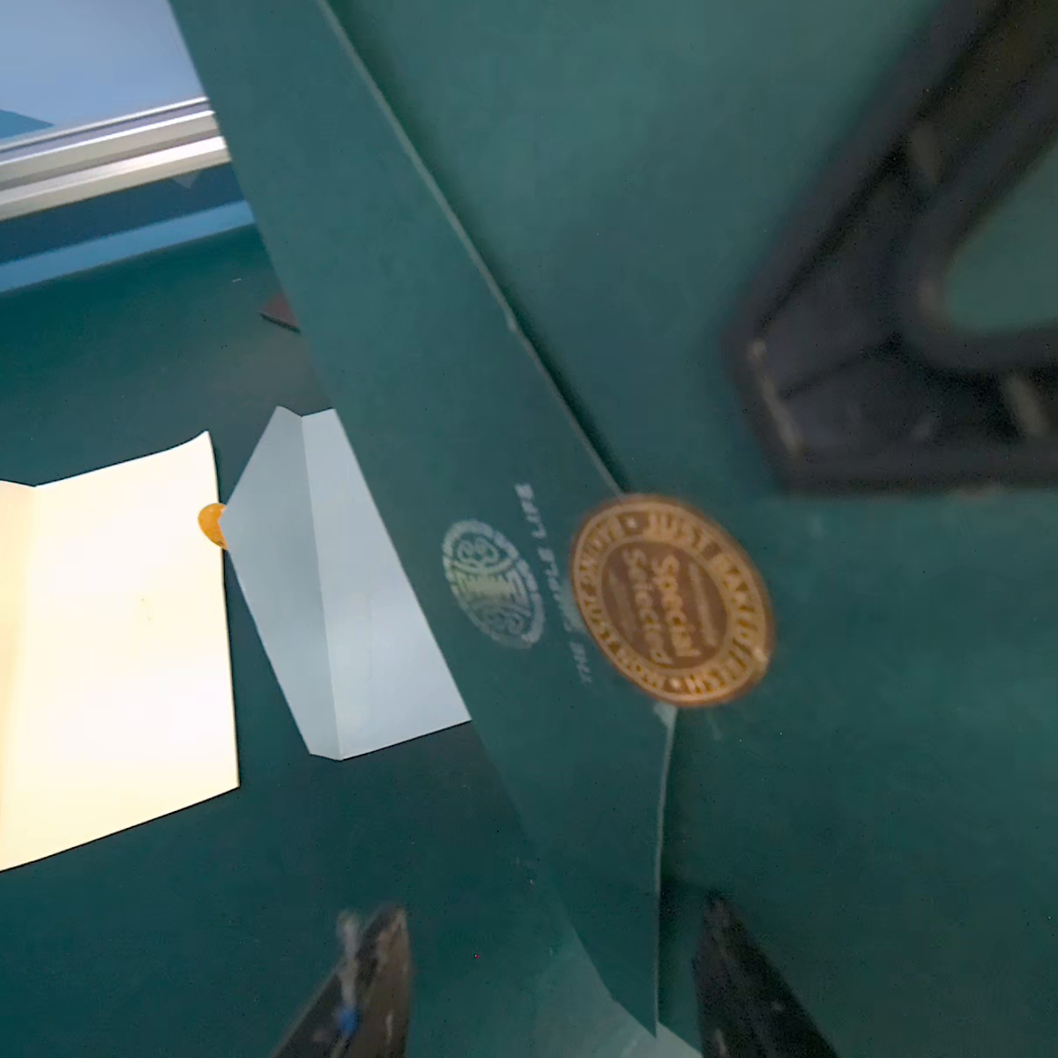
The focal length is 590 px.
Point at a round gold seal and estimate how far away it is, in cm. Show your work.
Position in the image: (671, 601)
Opposite edges: (609, 503), (735, 697)
Span in pixels = sqrt((735 - 609)**2 + (697 - 503)**2) = 231 px
True span ~ 2.6 cm
Distance = focal length * true span / span in pixels = 590 * 2.6 / 231 = 6.6 cm
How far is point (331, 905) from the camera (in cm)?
25.5
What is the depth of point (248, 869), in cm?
26.3
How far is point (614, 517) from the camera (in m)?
0.068
